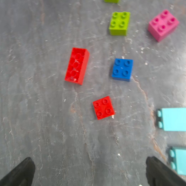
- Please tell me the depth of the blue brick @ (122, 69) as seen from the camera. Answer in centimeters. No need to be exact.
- around 21 cm
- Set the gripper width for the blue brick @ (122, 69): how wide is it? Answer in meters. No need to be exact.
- around 0.03 m
